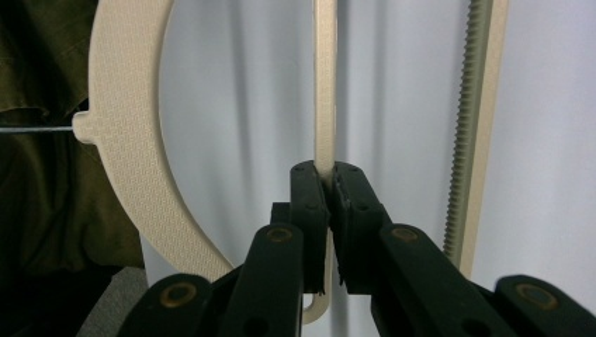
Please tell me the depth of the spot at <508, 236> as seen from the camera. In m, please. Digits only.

0.202

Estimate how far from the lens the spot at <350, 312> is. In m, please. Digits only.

0.223

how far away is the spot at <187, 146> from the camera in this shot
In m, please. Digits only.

0.204

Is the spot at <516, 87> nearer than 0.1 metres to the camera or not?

No

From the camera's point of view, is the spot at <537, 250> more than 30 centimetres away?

No

